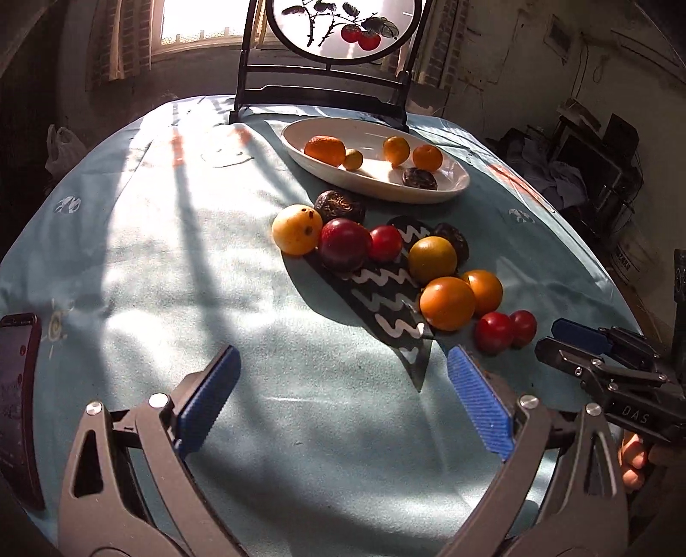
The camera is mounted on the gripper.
Input: What's farther from the viewpoint: point (208, 440) or the yellow fruit seen at (296, 229)?
Output: yellow fruit seen at (296, 229)
Input: Find how much deeper point (478, 124) is than point (138, 390) in this image. I need it in centimeters.
Output: 101.6
Input: Tell me the distance from the viewpoint to point (512, 168). I need it in centimeters.
Output: 95.7
Input: I'm trying to figure out if point (528, 230) or point (239, 479) is closer to the camera. Which?
Output: point (239, 479)
Input: How far is point (296, 434) from where the picture was taken? I need it in centimeters.
Output: 11.4
